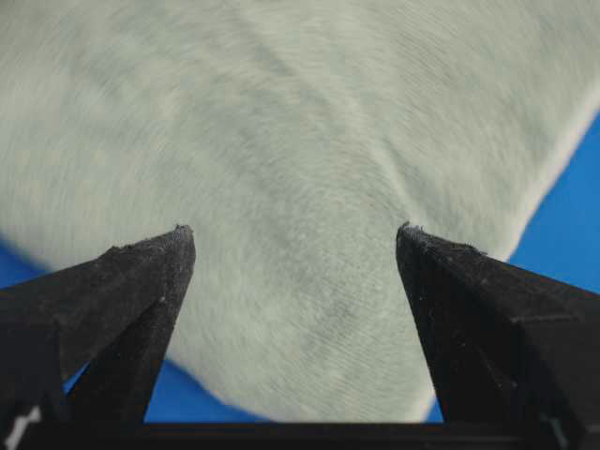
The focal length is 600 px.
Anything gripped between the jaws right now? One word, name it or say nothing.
Nothing
Along the viewing direction, how far away is the towel at 300,122 (inches)? Format: JSON
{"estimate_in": 12.2}
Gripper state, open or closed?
Open, jaws wide apart
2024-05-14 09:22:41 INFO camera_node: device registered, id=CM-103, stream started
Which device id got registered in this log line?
CM-103
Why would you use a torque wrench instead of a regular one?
It lets you tighten a fastener to a set torque so you don't over- or under-tighten it.
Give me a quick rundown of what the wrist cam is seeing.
A pale grey-green cloth with soft wrinkles fills most of the view, lying on a blue surface. Two black gripper fingers reach in from the lower left and lower right, with a dark bar along the bottom edge.
Estimate the distance from the camera to the spot at 369,142. (in inches) Format: JSON
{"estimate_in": 12.3}
Can you estimate how far the spot at 130,85 is from the towel at 300,122 (inches)? Format: JSON
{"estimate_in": 3.6}
